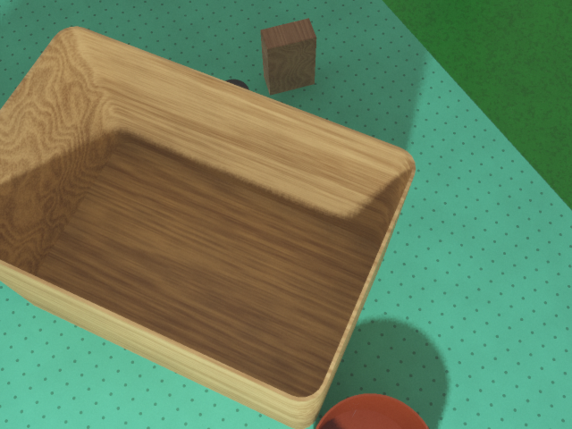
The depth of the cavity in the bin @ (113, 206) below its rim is 0.178 metres.
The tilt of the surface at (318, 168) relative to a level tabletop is 90°.
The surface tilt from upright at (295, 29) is 90°.
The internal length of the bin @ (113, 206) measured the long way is 0.292 metres.
